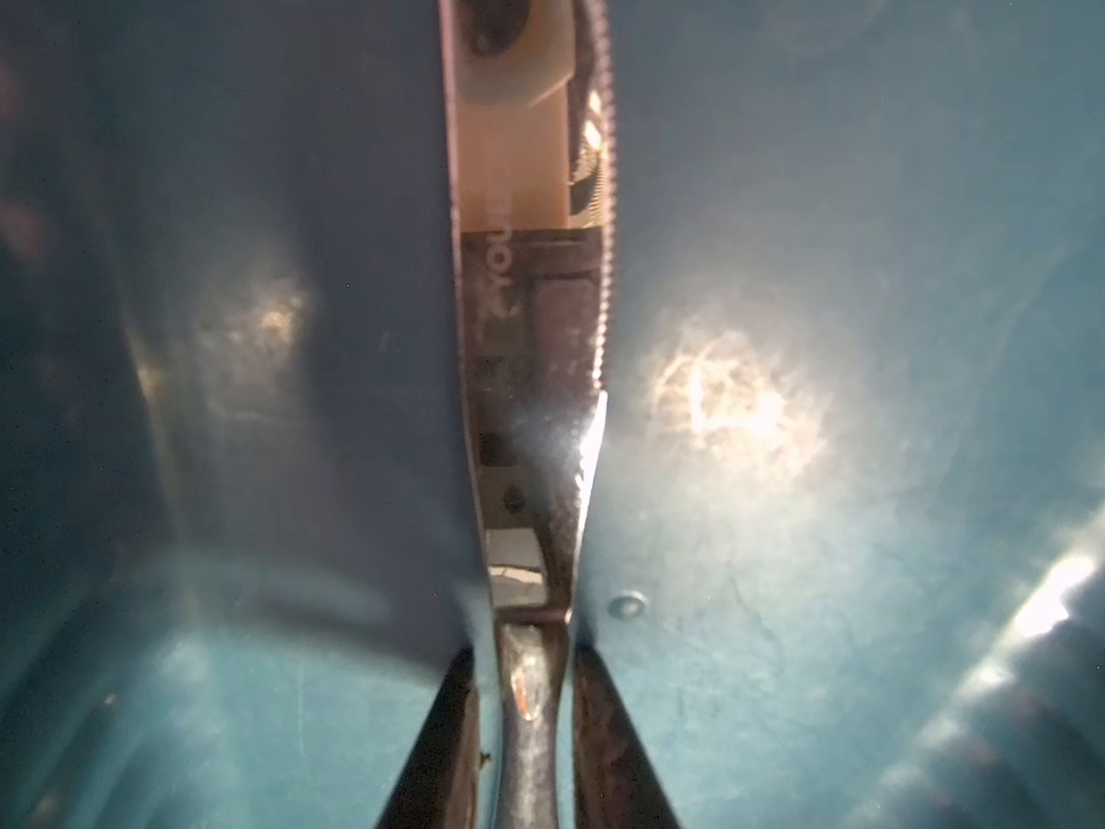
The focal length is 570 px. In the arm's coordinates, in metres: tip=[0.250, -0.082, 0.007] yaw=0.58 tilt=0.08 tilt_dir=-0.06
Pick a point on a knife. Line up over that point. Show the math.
Knife: pixel (525, 310)
Spot straight below the gripper: (525, 685)
Gap right in the picture ≈ -0.001 m
Gap up in the picture ≈ 0.065 m
Picture right, in the arm's axes = (cos(yaw), sin(yaw)) = (cos(0.58), sin(0.58)) = (0.836, 0.548)
Picture up, in the arm's axes = (-sin(yaw), cos(yaw)) = (-0.548, 0.836)
Move = gap right × picture right + gap up × picture up = -0.001 × (0.836, 0.548) + 0.065 × (-0.548, 0.836) = (-0.036, 0.054) m
Goal = tip + move = (0.250, -0.082) + (-0.036, 0.054) = (0.214, -0.028) m
Length of the move = √((-0.036)² + 0.054²) = 0.065 m
Already lined up (within 0.02 m)? 0.065 ≥ 0.02, so no
